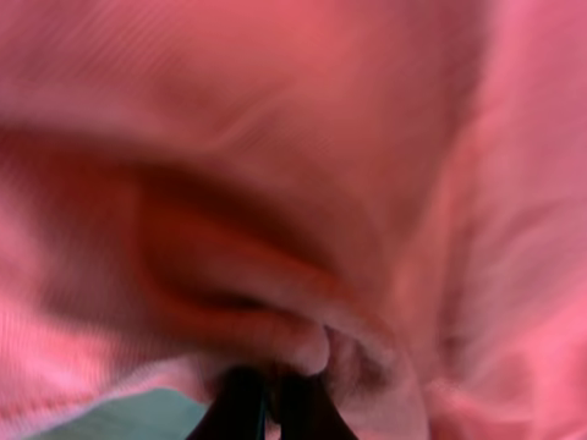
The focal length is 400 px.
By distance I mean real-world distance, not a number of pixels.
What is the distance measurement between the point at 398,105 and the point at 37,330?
0.097m

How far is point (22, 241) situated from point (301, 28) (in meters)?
0.071

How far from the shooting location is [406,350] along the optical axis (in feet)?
0.369

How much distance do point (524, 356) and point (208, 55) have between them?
0.129 metres

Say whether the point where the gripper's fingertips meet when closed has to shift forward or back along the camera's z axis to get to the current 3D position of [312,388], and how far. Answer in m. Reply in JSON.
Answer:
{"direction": "back", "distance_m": 0.025}

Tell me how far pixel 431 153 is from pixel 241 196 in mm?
47

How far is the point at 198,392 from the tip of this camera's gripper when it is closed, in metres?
0.022

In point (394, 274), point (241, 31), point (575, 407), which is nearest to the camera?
point (241, 31)

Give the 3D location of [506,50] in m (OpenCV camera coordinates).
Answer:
(0.047, -0.037, 0.089)

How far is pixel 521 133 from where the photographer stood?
3.85 inches

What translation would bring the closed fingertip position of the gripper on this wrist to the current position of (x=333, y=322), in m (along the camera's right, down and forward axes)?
(0.015, -0.009, 0.003)

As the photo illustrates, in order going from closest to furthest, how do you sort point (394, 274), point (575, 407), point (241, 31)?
point (241, 31) → point (394, 274) → point (575, 407)

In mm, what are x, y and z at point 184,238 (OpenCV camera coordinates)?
(-24, 4, 87)

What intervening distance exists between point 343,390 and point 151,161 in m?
0.077

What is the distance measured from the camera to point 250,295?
92 mm

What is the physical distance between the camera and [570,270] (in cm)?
11.9

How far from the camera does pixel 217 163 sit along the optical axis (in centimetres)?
8.4

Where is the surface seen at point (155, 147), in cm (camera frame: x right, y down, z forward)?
(-2.8, -1.5, 8.0)

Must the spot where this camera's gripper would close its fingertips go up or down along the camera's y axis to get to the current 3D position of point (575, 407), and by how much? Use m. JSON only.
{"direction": "down", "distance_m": 0.033}

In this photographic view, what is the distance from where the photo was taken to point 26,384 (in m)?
0.093

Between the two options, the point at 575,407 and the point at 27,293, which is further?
the point at 575,407

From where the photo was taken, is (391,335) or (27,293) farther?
(391,335)

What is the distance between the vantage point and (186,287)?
9.0 cm

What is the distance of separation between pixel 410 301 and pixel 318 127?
0.179 feet

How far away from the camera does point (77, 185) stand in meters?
0.079

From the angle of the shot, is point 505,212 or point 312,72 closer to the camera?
point 312,72

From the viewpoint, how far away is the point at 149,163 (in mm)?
82
